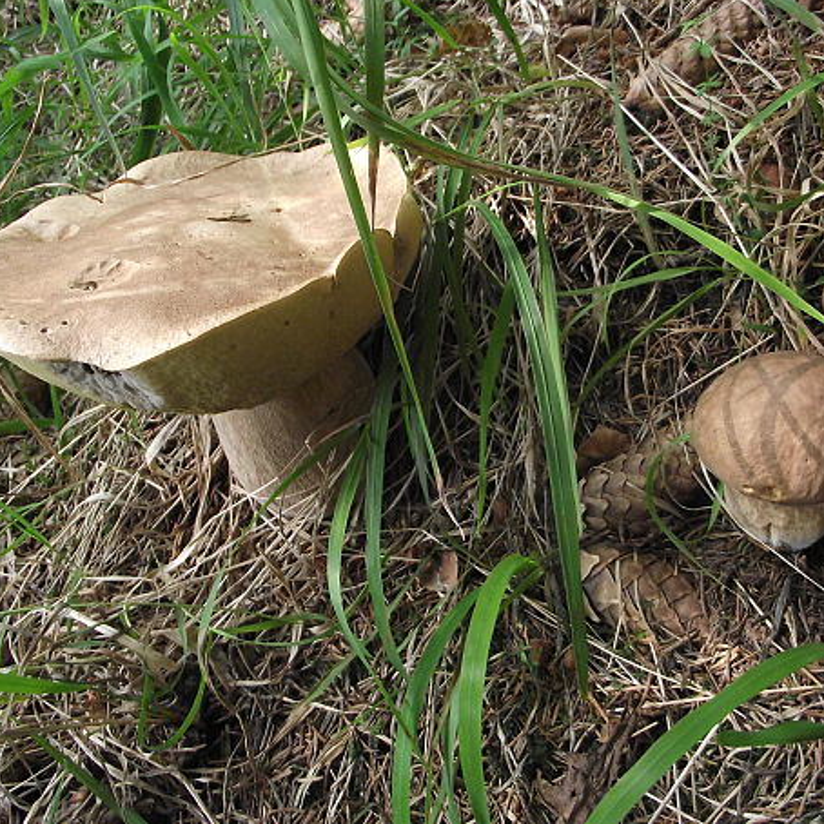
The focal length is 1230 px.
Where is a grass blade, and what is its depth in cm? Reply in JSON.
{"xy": [550, 423], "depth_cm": 42.7}
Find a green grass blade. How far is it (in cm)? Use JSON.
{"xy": [594, 189], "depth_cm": 42.9}
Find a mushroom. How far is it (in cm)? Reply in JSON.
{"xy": [200, 294], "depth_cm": 40.7}
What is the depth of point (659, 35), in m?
0.56
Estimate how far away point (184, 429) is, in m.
0.56
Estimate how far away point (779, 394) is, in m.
0.42
